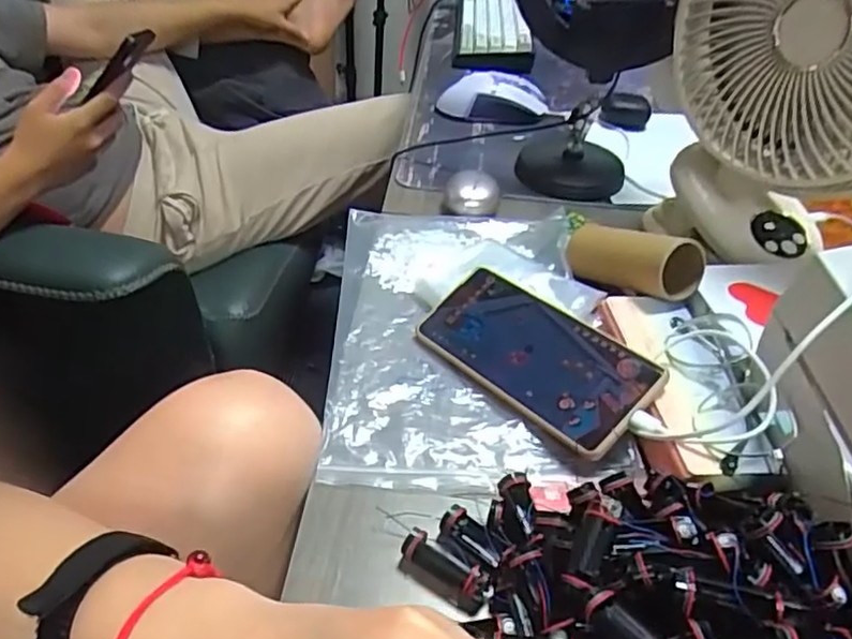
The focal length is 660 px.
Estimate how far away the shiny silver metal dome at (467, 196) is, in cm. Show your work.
Opposite edges: (443, 193), (500, 193)
True span parallel to the image plane: about 5.3 cm
Apparent span = 500 - 443 = 57 px
Distance from the camera = focal length * true span / apparent span = 660 * 5.3 / 57 = 61.4 cm
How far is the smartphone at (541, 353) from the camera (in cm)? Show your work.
Opposite edges: (445, 298), (630, 420)
True span parallel to the image plane: about 15.0 cm
Apparent span = sqrt((630 - 445)^2 + (420 - 298)^2) = 222 px
Distance from the camera = focal length * true span / apparent span = 660 * 15.0 / 222 = 44.6 cm
